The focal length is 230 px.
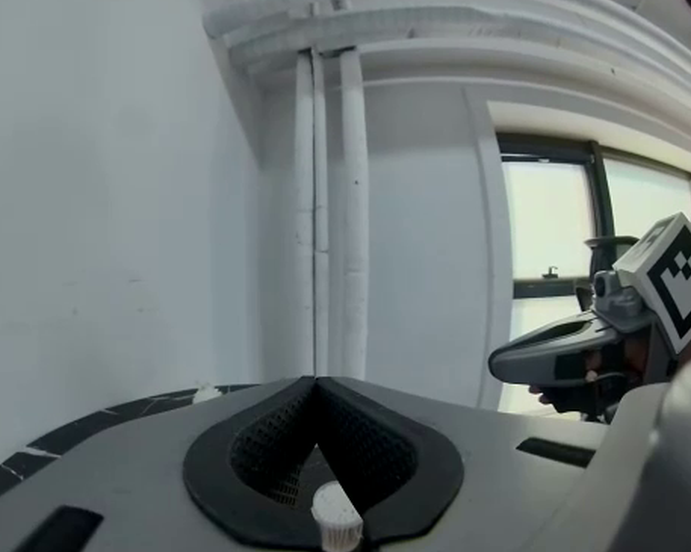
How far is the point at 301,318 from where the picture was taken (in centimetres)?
77.6

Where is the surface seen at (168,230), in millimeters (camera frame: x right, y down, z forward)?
(-479, -124, 502)

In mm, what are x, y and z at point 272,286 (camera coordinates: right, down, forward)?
(-319, 49, 971)

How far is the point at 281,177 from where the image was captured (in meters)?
0.962

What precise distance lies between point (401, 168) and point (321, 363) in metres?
0.844

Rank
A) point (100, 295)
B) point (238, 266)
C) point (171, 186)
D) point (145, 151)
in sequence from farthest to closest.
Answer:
1. point (238, 266)
2. point (171, 186)
3. point (145, 151)
4. point (100, 295)

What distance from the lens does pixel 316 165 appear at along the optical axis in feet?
2.485

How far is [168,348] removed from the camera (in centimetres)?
49.7

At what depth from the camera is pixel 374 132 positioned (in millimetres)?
918

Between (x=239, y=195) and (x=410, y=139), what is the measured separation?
2.530ft

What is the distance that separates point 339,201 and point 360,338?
47.4 cm

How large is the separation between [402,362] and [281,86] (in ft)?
4.782

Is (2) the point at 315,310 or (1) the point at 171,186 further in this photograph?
(2) the point at 315,310

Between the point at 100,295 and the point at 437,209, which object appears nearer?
the point at 100,295

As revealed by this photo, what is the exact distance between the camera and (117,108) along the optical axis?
0.959ft

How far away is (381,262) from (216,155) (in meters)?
0.759

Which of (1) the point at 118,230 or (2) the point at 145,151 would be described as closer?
(1) the point at 118,230

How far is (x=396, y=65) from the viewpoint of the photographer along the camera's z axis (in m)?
0.871

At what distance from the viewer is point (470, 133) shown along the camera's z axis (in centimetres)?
87.4

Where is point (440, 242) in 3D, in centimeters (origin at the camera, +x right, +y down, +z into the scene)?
(39.1, -13.3, 91.5)

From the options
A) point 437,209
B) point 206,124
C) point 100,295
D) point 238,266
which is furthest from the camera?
point 437,209

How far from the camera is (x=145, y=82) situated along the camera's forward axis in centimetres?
34.5

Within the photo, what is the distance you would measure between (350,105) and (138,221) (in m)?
0.803
